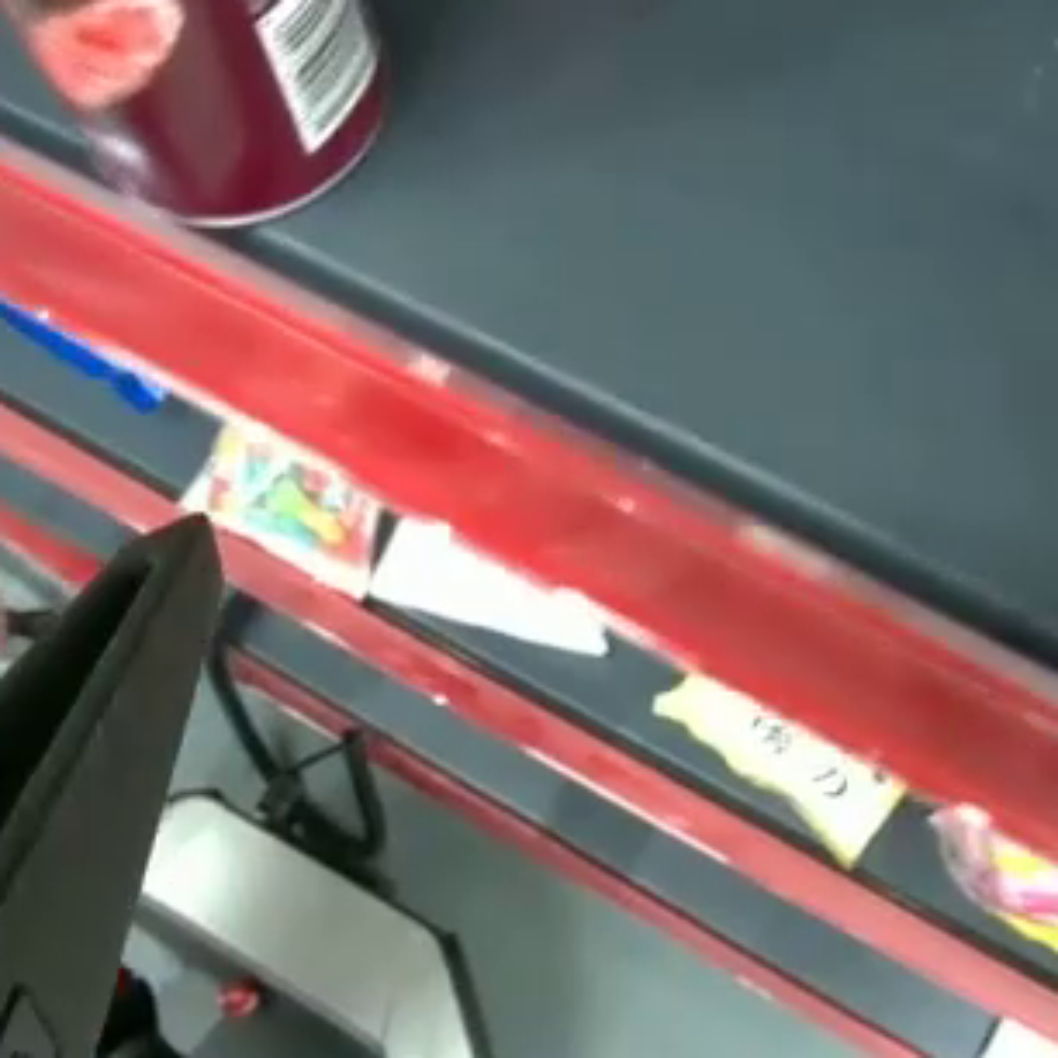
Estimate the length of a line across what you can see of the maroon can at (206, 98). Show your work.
Real size ≈ 6.1 cm
Endpoints: (67, 98), (382, 98)
Size in pixels = 382 - 67 = 315 px
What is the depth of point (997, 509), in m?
0.208
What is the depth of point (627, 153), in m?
0.238
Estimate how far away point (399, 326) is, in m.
0.229
